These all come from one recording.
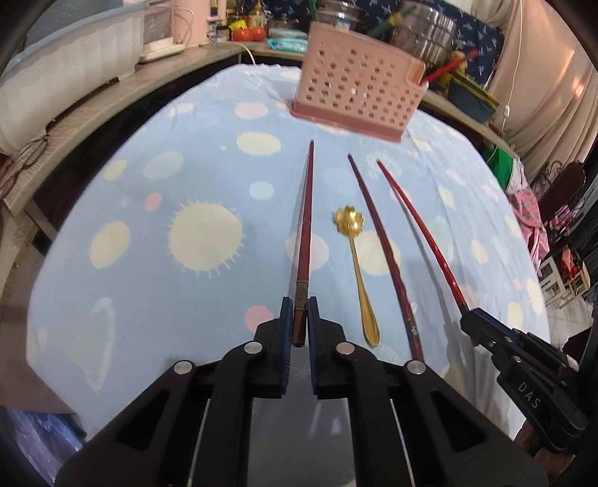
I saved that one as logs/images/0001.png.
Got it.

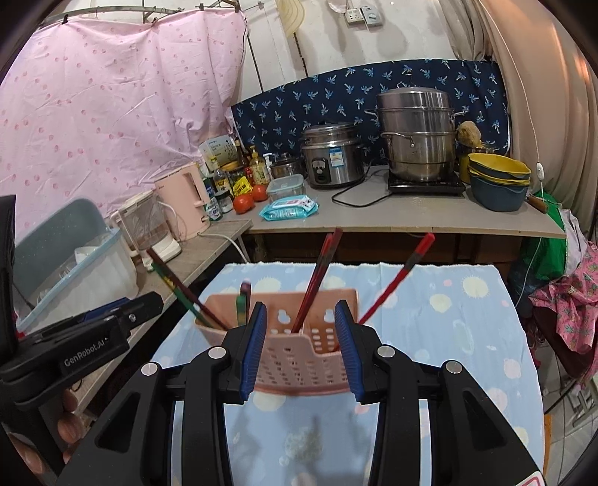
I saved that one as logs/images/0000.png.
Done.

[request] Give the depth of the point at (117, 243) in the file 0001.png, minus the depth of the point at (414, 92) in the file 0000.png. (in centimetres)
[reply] -37.2cm
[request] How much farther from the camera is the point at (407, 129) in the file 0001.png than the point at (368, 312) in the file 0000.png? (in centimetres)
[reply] 13.8cm
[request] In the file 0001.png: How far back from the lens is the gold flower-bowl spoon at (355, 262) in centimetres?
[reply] approx. 18.3cm
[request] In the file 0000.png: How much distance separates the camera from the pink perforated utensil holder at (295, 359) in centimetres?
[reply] approx. 23.5cm
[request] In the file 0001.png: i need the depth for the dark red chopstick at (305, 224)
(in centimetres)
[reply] approx. 19.2cm
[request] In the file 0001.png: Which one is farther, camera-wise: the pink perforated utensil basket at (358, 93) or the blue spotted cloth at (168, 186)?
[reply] the pink perforated utensil basket
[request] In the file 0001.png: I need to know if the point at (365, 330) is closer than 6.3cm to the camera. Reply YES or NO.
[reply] NO
